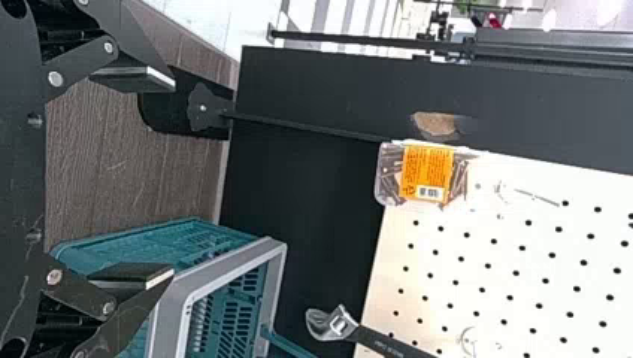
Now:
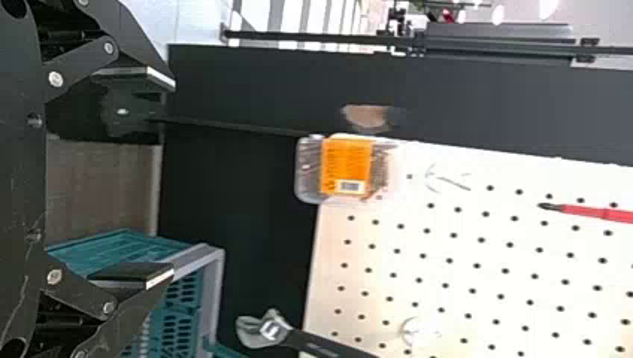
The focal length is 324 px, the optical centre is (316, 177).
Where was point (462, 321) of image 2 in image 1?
[525, 335]
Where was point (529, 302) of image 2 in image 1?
[601, 323]
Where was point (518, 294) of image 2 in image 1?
[590, 314]
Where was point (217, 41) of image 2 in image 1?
[264, 41]
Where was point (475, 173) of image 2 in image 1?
[553, 188]
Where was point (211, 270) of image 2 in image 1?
[273, 263]
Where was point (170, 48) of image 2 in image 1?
[243, 49]
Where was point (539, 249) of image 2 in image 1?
[617, 270]
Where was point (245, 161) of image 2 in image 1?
[311, 161]
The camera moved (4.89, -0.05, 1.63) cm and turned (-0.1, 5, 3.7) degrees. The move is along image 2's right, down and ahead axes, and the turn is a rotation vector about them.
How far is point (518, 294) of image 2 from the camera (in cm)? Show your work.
Same point in image 1: (590, 314)
Lens distortion: small
Corrected for the turn = (590, 314) rotated by (0.1, -5, -3.7) degrees = (552, 288)
Parallax in x = 552 - 518 = 34 px
Pixels from centre = 552 - 316 = 236 px
Depth = (focal length * move right - pixels from centre * move ahead) / parallax = (324 * 4.89 - 236 * 1.63) / 34 = (1584.36 - 384.68) / 34 = 1199.68 / 34 = 35.3 cm
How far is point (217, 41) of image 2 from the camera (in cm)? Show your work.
Same point in image 1: (264, 41)
Lens distortion: small
Corrected for the turn = (264, 41) rotated by (0.1, -5, -3.7) degrees = (226, 42)
Parallax in x = 226 - 217 = 9 px, too small to triangulate
Depth by eye ~ 197.1 cm
